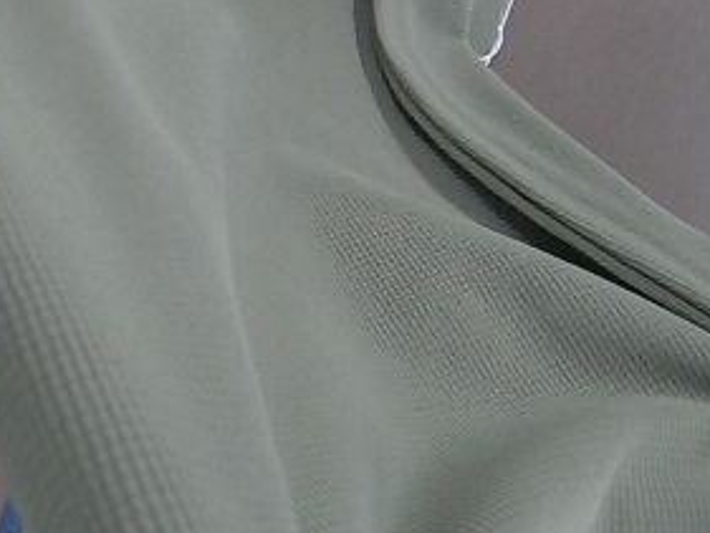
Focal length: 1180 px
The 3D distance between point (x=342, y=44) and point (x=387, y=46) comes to 17 mm.
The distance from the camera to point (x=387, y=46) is 410 mm.
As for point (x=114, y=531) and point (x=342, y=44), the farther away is point (x=342, y=44).
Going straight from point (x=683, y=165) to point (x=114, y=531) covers 459 mm.
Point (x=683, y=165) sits 593 mm from the camera.
